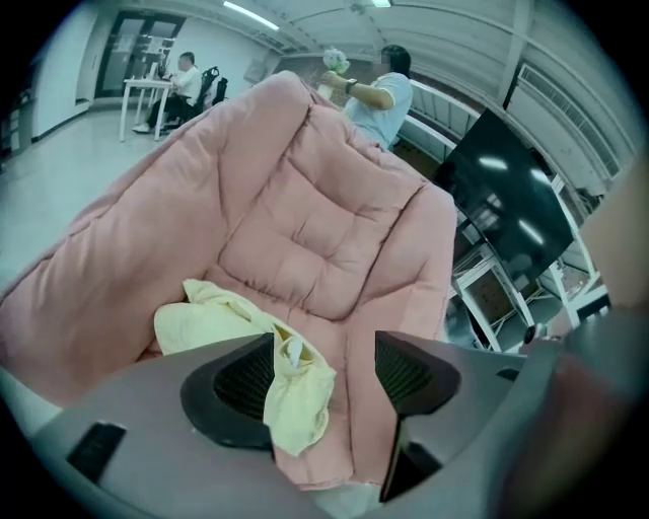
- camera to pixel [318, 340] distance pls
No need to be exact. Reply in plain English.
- Looking through the camera, pixel [318, 340] is about 33 centimeters away.
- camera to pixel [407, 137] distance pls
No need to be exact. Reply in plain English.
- Looking through the camera, pixel [407, 137] is about 148 centimeters away.
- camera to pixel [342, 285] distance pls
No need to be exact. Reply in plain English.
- Looking through the camera, pixel [342, 285] is about 37 centimeters away.
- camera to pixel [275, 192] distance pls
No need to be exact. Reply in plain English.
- Looking through the camera, pixel [275, 192] is about 32 centimeters away.
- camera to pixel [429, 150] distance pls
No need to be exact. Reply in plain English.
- Looking through the camera, pixel [429, 150] is about 135 centimeters away.
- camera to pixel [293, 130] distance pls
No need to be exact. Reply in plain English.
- Looking through the camera, pixel [293, 130] is about 29 centimeters away.
